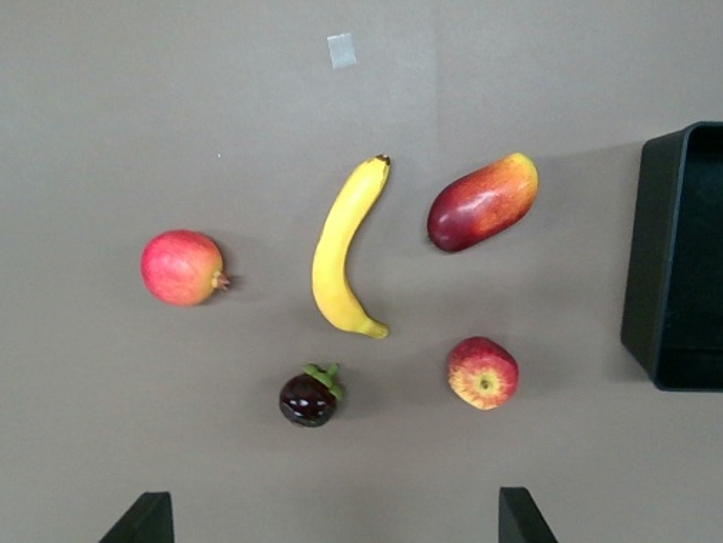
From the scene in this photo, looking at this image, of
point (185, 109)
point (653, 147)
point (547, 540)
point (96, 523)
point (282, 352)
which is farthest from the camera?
point (96, 523)

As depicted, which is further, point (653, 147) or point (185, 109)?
point (185, 109)

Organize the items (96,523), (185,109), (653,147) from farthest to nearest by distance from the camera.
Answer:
(96,523)
(185,109)
(653,147)

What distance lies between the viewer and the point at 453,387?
21.96 inches

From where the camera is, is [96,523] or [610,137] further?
[96,523]

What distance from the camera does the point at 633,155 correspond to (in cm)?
55.7

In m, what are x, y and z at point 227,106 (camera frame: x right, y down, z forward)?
(-0.135, -0.166, 0.568)

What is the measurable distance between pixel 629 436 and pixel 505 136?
14.38 inches

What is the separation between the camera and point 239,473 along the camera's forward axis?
648 millimetres

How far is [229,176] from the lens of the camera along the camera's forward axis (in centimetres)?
58.2

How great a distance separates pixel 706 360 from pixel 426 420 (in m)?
0.302

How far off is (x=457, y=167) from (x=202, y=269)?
27.5 cm

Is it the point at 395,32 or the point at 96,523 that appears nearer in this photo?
the point at 395,32

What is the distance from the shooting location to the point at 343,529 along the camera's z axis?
2.150 ft

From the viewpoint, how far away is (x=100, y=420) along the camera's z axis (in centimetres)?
64.4

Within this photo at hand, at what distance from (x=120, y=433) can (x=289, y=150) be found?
0.383 meters

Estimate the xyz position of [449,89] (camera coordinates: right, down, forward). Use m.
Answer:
(0.088, -0.180, 0.554)

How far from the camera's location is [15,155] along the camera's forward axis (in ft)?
1.931

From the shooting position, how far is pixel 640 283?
0.537m

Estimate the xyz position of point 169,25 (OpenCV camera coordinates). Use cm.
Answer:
(-18.9, -24.3, 55.6)

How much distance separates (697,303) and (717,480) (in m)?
0.218

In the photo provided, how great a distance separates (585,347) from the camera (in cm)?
59.7

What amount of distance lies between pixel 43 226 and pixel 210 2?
0.294 metres
